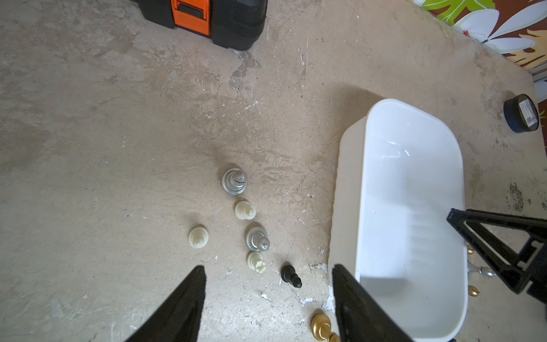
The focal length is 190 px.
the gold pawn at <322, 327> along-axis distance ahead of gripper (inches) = 2.2
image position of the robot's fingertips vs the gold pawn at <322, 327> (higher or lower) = higher
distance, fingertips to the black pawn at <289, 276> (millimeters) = 137
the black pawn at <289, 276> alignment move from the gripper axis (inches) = right by 0.8, down by 4.4
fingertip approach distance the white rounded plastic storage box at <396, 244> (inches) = 5.6
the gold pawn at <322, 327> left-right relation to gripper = right
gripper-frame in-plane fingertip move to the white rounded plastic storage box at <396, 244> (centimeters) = right by 18.3, down by 13.2
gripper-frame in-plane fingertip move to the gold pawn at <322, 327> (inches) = right by 2.3, down by 6.4
